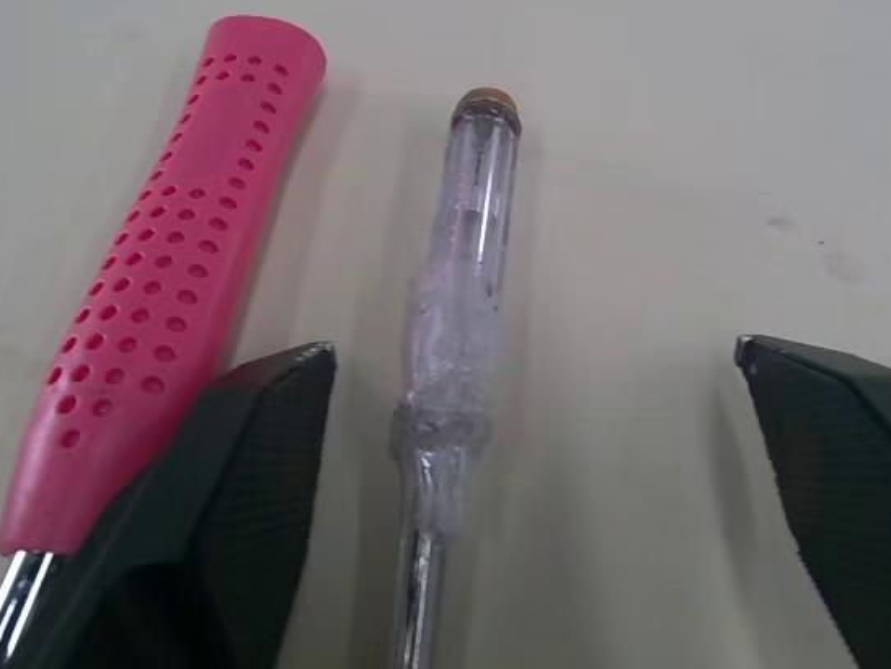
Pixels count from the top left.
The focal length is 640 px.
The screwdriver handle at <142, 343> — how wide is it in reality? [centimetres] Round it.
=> 2 centimetres
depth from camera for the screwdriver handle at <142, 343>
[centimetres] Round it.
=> 9 centimetres
